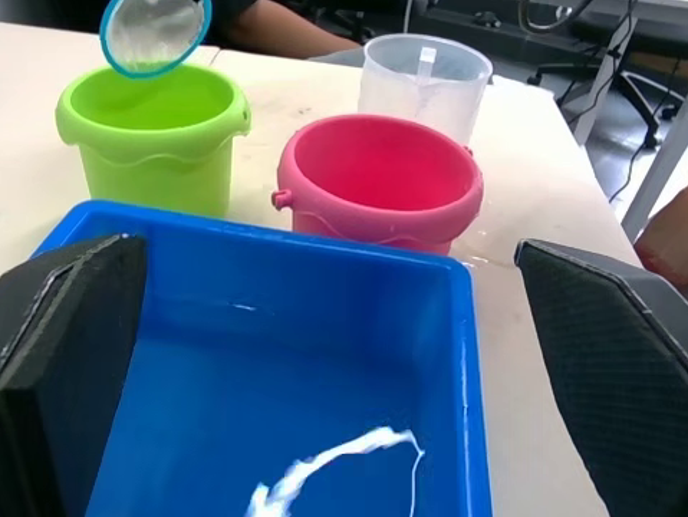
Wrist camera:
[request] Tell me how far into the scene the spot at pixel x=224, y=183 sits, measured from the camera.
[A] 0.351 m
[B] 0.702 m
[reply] A
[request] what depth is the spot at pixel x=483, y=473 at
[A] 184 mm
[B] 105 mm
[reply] A
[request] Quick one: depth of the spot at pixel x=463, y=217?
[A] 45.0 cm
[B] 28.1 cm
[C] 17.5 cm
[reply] B
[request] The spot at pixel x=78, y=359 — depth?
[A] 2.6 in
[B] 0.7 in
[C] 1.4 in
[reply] A
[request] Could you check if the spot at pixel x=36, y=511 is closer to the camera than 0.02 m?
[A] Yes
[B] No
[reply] B
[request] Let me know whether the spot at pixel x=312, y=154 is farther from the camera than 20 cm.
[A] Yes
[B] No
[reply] A
